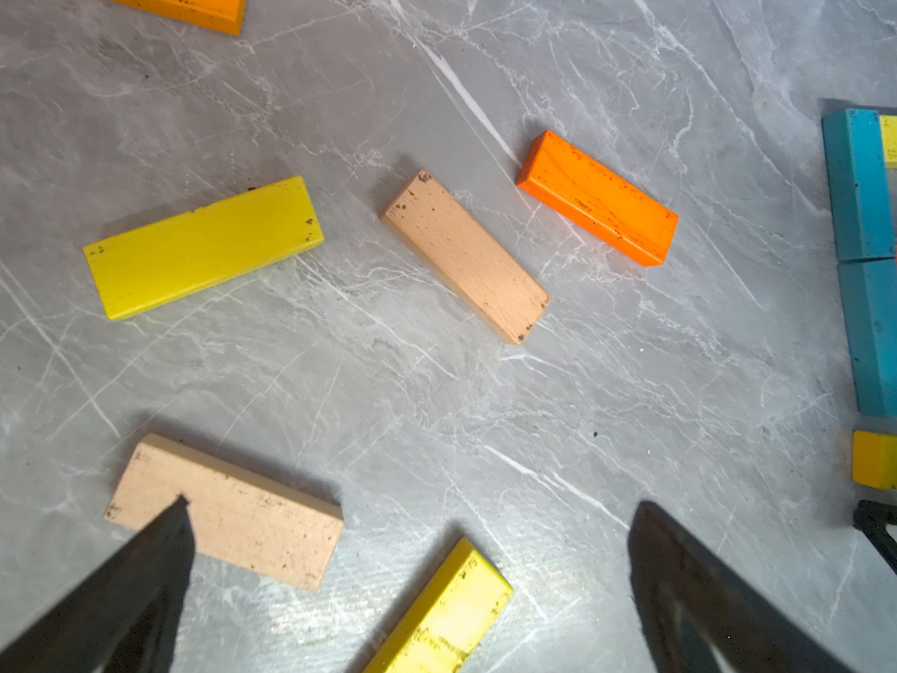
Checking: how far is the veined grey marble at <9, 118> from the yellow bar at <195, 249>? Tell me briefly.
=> Just about 3.6 inches.
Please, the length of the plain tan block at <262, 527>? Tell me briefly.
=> Approximately 3.5 inches.
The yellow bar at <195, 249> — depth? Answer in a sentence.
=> The camera is 7.3 inches from the yellow bar at <195, 249>.
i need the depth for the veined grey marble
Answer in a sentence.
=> It's roughly 7.3 inches from the lens.
